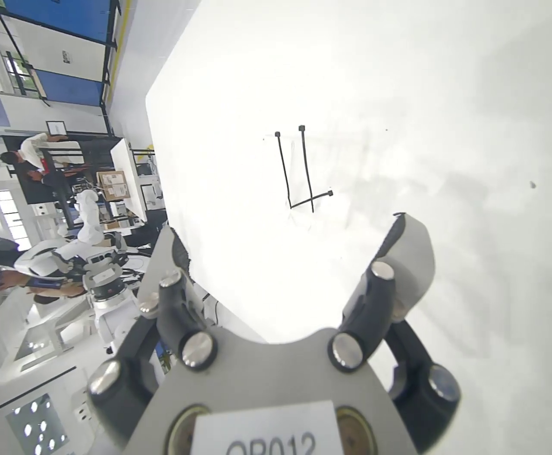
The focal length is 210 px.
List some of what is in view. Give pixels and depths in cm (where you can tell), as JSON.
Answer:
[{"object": "table", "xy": [388, 85], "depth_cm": 15.3}, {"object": "zip ties", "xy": [306, 169]}]

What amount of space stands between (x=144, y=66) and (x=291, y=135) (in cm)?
283.4

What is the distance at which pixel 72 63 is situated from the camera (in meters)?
2.79

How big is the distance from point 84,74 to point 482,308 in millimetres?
4942

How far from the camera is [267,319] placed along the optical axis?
355 millimetres

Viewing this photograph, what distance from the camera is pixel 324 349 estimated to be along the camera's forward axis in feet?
0.20

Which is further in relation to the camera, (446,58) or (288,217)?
(288,217)

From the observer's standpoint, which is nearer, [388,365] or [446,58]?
[446,58]

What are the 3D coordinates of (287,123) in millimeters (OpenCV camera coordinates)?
(11, -110, 229)

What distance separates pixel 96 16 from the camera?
218.7cm

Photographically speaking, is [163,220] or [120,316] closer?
[120,316]

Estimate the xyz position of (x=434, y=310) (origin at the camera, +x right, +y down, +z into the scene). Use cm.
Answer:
(13.2, 7.9, 16.4)

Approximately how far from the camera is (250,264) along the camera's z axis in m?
0.36

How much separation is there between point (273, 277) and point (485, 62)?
1.002ft

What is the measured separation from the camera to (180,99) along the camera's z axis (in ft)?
1.36

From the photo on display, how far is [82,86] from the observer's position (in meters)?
3.29

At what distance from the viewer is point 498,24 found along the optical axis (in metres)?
0.11

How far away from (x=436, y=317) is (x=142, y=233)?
9.736ft
